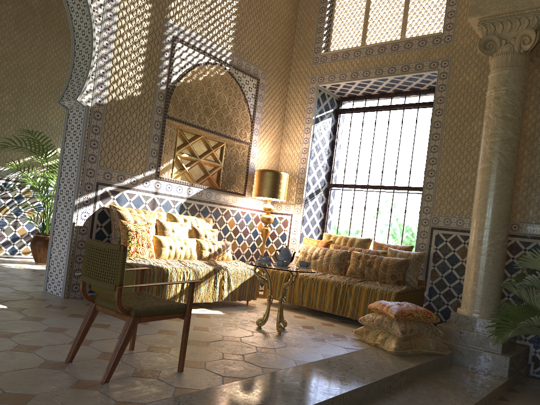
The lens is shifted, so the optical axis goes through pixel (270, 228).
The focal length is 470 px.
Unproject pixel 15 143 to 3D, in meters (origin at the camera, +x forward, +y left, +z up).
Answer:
(10.77, 5.87, 1.96)

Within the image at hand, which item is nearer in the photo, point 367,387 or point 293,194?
point 367,387

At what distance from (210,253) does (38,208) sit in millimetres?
5935

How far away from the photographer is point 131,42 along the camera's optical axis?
8.00m

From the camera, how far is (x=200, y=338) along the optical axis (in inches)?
238

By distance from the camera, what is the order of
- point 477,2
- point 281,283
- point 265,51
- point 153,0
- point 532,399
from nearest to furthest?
point 532,399, point 477,2, point 153,0, point 281,283, point 265,51

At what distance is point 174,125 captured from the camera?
9.07 metres

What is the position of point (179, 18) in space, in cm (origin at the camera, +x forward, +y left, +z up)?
(870, 170, 392)

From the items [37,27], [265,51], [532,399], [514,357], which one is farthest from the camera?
[37,27]

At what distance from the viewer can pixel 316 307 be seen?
8.79m

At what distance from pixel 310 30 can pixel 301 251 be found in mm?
5330

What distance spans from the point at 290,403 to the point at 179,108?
21.0ft

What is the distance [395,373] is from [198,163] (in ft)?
19.7

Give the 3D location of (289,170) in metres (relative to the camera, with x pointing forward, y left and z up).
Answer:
(11.15, -0.46, 1.40)

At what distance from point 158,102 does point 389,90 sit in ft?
17.1

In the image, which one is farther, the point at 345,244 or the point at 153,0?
the point at 345,244

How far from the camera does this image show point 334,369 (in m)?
5.39

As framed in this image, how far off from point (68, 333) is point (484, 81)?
314 inches

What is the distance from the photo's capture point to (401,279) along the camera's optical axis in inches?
332

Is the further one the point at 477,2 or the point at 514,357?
the point at 477,2

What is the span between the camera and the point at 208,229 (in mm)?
9170

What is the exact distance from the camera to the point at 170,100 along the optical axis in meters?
8.71

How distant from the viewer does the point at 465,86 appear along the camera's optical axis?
8.70 meters
